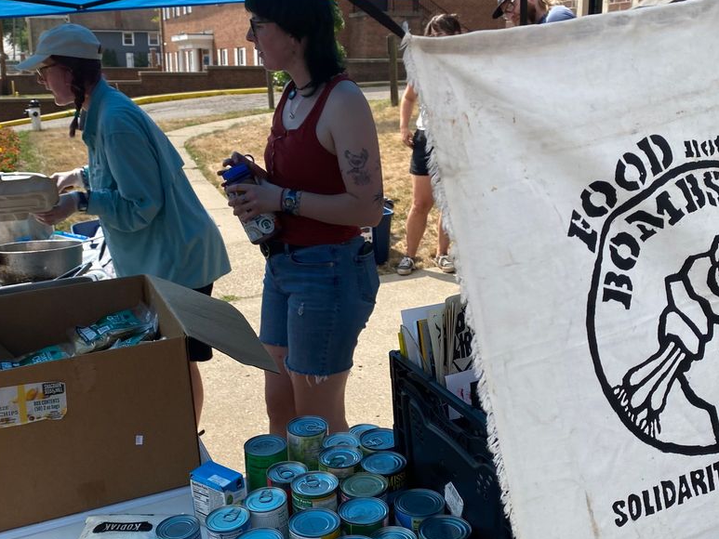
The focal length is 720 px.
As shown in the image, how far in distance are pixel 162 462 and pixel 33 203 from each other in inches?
59.0

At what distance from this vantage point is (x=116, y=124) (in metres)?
2.68

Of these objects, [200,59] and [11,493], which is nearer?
[11,493]

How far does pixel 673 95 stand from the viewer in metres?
1.17

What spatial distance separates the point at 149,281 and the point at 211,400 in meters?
2.29

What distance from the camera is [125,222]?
2771 mm

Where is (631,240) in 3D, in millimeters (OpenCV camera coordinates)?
(423, -46, 1139)

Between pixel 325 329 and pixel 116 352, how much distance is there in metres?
0.97

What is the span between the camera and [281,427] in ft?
9.13

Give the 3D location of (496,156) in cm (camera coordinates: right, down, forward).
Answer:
(20, -16, 106)

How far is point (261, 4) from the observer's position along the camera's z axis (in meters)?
2.30

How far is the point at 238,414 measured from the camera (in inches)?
160

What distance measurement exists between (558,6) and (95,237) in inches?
138

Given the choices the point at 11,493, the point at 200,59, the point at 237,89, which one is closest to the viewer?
the point at 11,493

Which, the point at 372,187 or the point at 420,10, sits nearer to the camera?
the point at 372,187

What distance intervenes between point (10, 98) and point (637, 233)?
83.8 feet

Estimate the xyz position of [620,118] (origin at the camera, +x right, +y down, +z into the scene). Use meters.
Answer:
(0.40, -0.23, 1.14)

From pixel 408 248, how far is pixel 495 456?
5.21 metres

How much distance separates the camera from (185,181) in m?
2.99

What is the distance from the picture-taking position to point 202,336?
1.64 m

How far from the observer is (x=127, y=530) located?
1.44 meters

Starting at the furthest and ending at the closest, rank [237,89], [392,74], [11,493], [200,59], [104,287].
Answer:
1. [200,59]
2. [237,89]
3. [392,74]
4. [104,287]
5. [11,493]

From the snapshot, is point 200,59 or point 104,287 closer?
point 104,287
